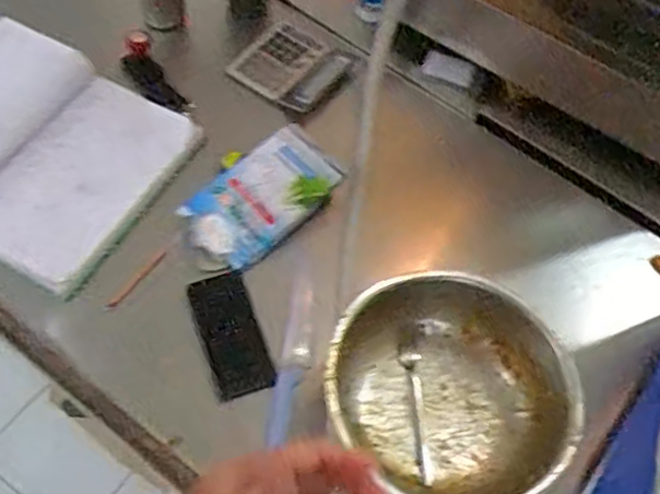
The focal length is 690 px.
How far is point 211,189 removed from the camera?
2.975 ft

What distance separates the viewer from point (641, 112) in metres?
0.981

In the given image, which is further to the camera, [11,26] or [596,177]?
[596,177]

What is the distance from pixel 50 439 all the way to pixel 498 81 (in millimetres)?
1262

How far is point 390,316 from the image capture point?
861 millimetres

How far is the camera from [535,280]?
0.961m

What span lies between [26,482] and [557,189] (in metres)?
1.295

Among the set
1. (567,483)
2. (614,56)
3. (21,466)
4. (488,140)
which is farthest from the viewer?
(21,466)

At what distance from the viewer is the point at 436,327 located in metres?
0.868

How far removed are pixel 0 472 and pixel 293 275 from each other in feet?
3.481

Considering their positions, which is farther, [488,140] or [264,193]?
[488,140]

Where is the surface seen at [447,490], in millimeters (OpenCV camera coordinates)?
(134, 277, 781)

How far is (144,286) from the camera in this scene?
892mm

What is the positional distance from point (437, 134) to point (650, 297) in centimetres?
39.2

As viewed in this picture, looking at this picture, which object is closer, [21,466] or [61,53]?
[61,53]

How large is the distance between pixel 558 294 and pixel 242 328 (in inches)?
17.21

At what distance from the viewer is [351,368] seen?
83.3 cm

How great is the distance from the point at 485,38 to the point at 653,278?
0.416 m

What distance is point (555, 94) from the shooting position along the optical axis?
1.014m

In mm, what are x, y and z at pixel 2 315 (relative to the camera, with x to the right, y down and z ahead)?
(-406, 85, 852)

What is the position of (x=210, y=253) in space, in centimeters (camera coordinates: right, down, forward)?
(-15.7, 0.8, 90.1)

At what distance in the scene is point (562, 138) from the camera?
103.9 cm

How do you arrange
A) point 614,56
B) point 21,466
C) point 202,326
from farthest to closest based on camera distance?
point 21,466
point 614,56
point 202,326
